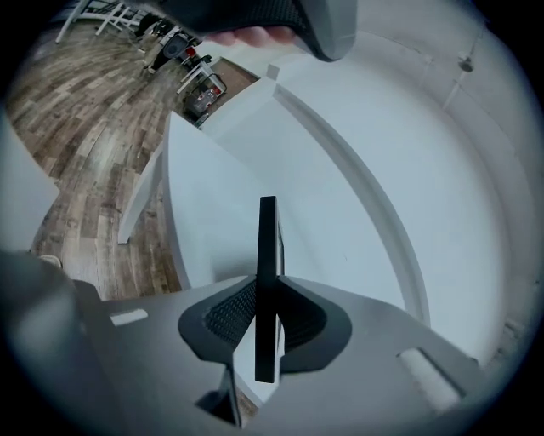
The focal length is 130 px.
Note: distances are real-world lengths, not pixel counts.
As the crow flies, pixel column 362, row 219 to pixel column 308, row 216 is 17.7 in.
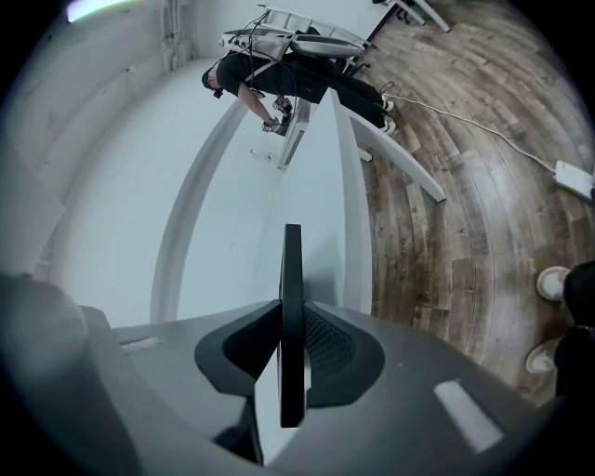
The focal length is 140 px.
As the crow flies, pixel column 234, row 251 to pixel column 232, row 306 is 16.4 in.
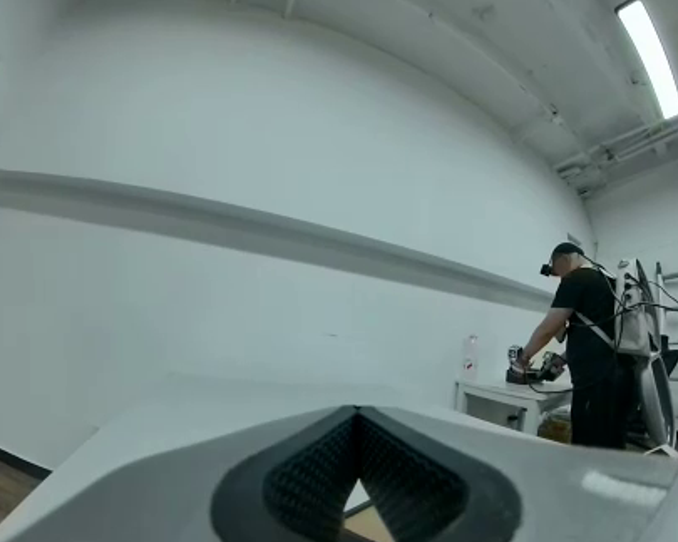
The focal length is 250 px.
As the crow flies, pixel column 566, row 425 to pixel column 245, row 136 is 118.9 in.
